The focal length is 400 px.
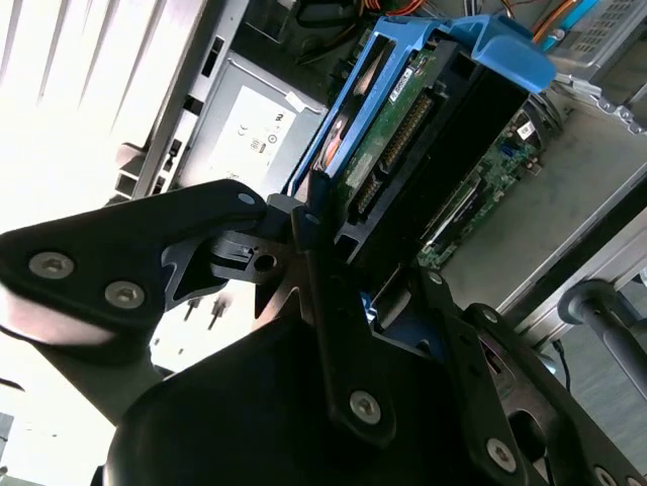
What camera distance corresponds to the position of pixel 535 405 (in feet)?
0.319

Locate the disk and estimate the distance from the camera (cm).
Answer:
(404,133), 11.4 cm

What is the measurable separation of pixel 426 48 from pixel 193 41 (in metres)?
0.193

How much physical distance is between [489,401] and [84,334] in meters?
0.076

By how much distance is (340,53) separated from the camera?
0.407 m

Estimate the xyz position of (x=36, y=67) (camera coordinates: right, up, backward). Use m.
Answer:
(-0.306, 0.185, -0.423)

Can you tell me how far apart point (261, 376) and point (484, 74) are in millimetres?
89

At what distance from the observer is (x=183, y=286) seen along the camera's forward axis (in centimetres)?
10.1

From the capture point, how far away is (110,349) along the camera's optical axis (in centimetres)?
6.7

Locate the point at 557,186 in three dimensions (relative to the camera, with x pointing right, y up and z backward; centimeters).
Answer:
(24.4, 5.6, -41.3)

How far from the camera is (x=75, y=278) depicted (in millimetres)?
68

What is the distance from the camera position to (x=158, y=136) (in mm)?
288

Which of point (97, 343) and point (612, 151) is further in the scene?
point (612, 151)

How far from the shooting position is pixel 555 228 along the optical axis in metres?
0.385

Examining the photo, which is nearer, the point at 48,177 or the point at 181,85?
the point at 181,85

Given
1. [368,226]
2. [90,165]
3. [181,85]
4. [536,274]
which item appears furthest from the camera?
[90,165]

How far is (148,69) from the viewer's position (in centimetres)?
42.4
